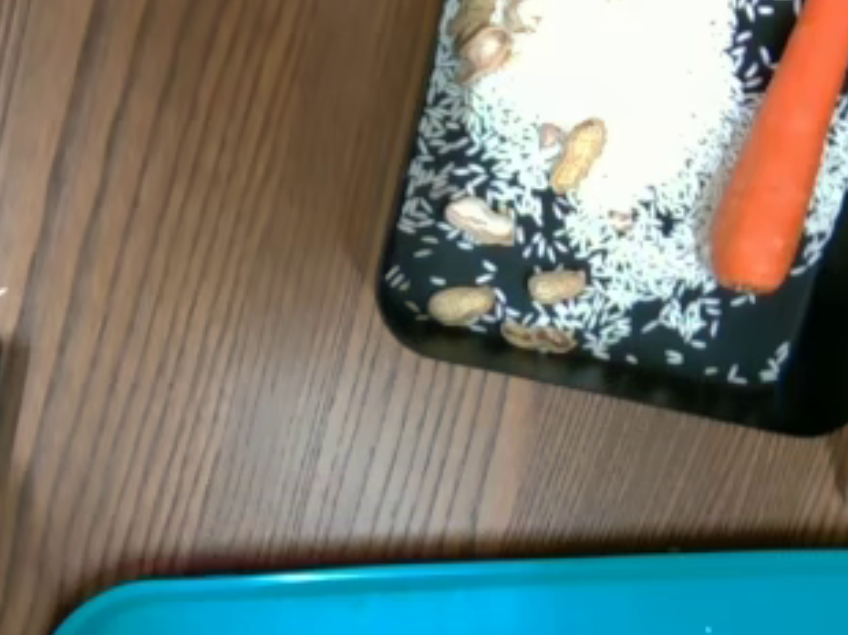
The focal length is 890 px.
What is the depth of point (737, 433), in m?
0.36
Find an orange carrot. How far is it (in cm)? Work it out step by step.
Pixel: (759, 223)
Edge pixels: (761, 106), (827, 125)
Size in pixels = √((827 − 761)² + (125 − 106)²) = 69 px
Actual size ≈ 2.3 cm
Distance from the camera = focal length × actual size / size in pixels = 890 × 2.3 / 69 = 29.7 cm
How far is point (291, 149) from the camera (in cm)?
31.9
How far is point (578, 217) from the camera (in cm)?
33.0
